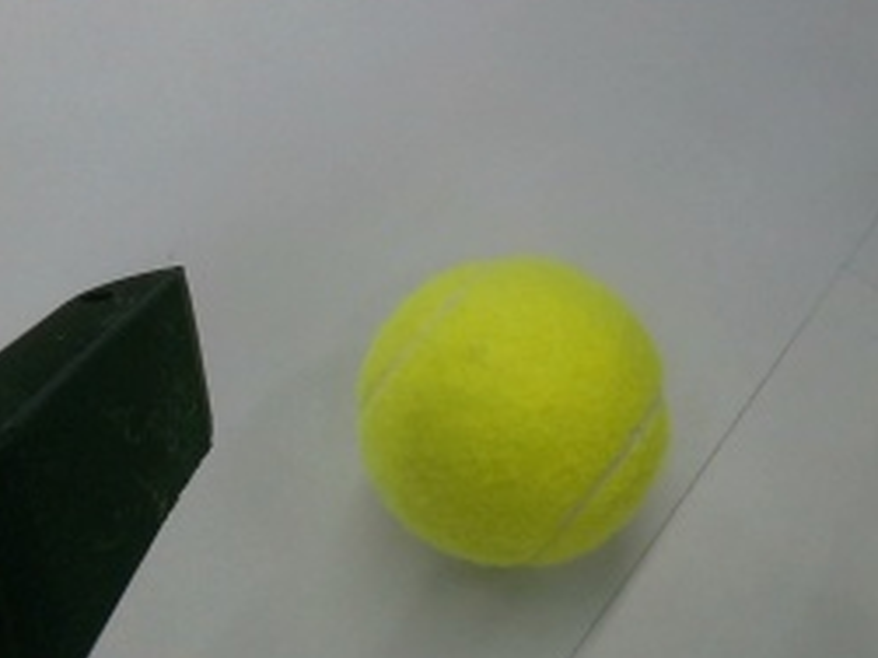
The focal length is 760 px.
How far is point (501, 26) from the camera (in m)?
0.282
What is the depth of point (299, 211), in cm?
22.9
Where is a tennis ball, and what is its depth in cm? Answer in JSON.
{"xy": [515, 428], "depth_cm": 13.5}
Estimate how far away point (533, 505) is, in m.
0.138
